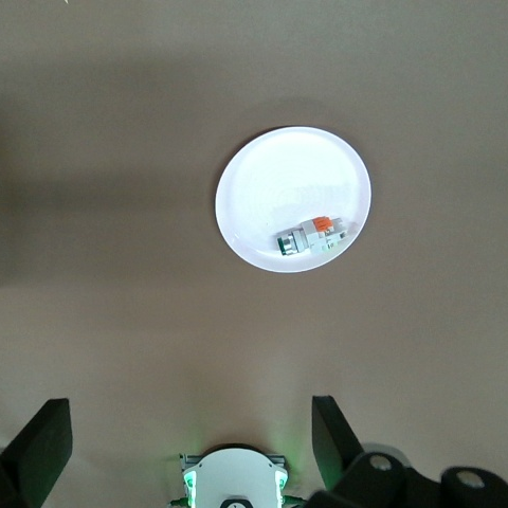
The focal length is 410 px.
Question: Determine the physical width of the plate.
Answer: 18.6 cm

